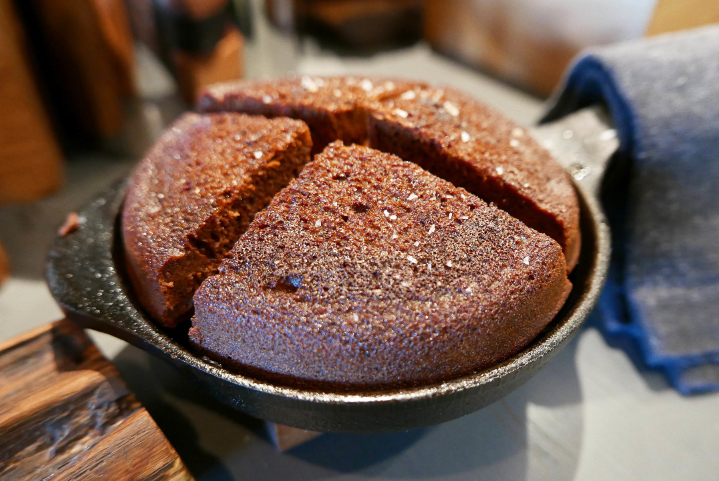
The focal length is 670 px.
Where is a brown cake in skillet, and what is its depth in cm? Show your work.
Location: (425, 140)
Opposite edges: (216, 85), (575, 195)
Size in the image = sqrt((575 - 216)^2 + (195 - 85)^2) = 375 px
Physical size: about 13.8 cm
Depth = focal length * physical size / size in the image = 670 * 13.8 / 375 = 24.7 cm
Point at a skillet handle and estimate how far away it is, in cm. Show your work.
Location: (582, 144)
Opposite edges: (562, 117), (603, 176)
Size in the image = sqrt((603 - 562)^2 + (176 - 117)^2) = 72 px
Physical size: about 3.1 cm
Depth = focal length * physical size / size in the image = 670 * 3.1 / 72 = 28.8 cm
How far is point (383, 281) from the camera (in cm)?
19.8
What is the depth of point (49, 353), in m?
0.23
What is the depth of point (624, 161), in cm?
28.7
